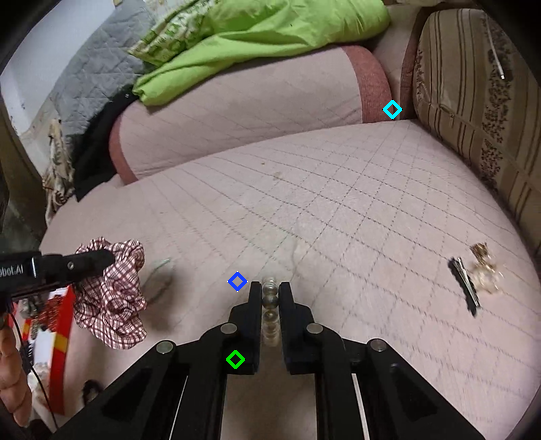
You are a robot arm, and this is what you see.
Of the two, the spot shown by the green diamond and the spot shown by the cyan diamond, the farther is the spot shown by the cyan diamond.
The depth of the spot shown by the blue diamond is 0.214 metres.
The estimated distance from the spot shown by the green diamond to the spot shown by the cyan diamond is 0.570 metres.
